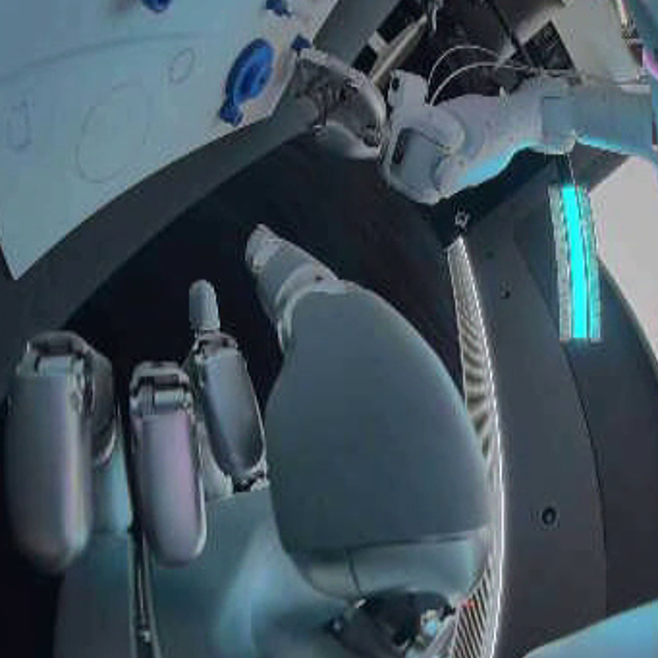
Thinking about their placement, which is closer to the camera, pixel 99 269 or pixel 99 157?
pixel 99 157

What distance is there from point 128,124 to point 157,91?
2.8cm

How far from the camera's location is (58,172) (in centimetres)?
8.5

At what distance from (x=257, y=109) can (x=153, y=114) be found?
216 millimetres

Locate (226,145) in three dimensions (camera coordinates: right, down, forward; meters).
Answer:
(-0.141, -0.219, 0.326)

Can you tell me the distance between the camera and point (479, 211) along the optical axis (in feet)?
8.307

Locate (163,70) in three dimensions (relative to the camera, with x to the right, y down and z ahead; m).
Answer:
(-0.101, -0.142, 0.116)

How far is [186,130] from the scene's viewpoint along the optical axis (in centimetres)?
19.5

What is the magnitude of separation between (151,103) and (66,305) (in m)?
0.179

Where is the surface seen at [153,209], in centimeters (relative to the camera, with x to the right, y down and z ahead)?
(-20.2, -11.7, 24.7)

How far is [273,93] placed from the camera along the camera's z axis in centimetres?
31.8

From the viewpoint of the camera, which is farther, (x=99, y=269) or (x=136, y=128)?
(x=99, y=269)

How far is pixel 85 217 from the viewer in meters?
0.133

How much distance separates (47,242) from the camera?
10.4 centimetres

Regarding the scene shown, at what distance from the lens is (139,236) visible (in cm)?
25.1

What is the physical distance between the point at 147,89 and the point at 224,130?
0.166m

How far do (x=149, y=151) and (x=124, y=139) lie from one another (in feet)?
0.132

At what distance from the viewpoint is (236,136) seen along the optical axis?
1.087 ft

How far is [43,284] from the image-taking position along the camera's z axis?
0.122m

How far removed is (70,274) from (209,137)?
19.2 cm
